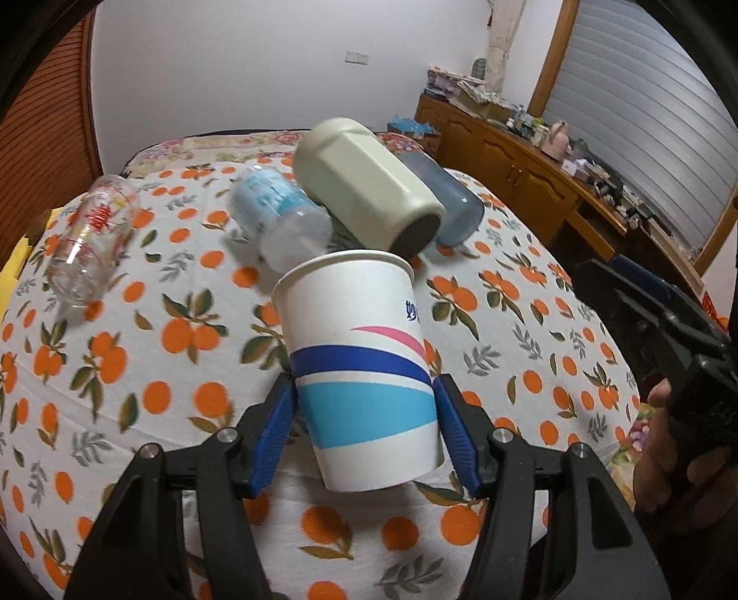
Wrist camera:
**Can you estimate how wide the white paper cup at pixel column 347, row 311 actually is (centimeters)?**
I'd put it at 4.9 cm.

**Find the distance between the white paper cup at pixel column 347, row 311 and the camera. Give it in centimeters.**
The white paper cup at pixel column 347, row 311 sits about 9.8 cm away.

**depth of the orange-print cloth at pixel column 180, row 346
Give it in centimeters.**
Somewhere near 15.0 cm.

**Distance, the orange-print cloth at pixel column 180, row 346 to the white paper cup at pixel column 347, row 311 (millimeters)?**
Around 124 mm.

